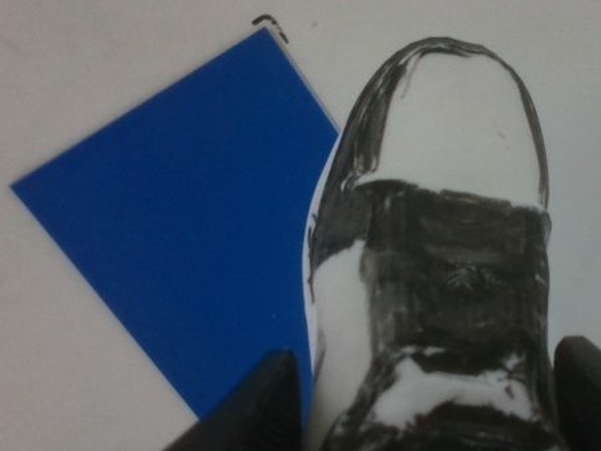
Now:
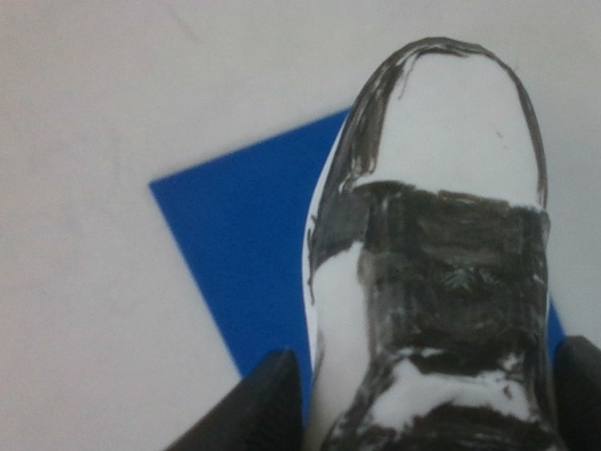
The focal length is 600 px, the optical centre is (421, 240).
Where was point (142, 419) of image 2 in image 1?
[55, 395]
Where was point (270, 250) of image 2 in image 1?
[132, 228]
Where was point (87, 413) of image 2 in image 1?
[5, 399]
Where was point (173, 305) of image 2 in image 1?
[57, 292]
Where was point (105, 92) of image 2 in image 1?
out of view
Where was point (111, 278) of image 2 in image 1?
out of view
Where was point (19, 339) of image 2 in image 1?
out of view
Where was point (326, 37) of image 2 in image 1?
[136, 35]
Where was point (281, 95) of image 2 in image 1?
[108, 92]
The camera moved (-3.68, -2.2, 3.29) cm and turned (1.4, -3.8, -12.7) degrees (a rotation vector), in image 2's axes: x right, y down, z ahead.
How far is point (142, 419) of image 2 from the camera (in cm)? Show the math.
In image 1: (55, 395)
Lens distortion: small
Without the rotation = (55, 395) rotated by (-1.4, 3.8, 12.7) degrees = (80, 327)
Shift in y = 327 − 419 = -92 px
Pixels from centre = 327 − 240 = 87 px
Depth = (focal length × move down − pixels from centre × move ahead) / shift = (600 × (-2.2) − 87 × 3.29) / (-92) = (-1320 − 286.23) / (-92) = -1606.23 / (-92) = 17.5 cm
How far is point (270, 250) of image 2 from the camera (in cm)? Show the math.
In image 1: (132, 228)
Lens distortion: small
Without the rotation = (132, 228) rotated by (-1.4, 3.8, 12.7) degrees = (187, 186)
Shift in x = 187 − 270 = -83 px
Pixels from centre = 187 − 421 = -234 px
Depth = (focal length × move right − pixels from centre × move ahead) / shift = (600 × (-3.68) − (-234) × 3.29) / (-83) = (-2208 − (-769.86)) / (-83) = -1438.14 / (-83) = 17.3 cm
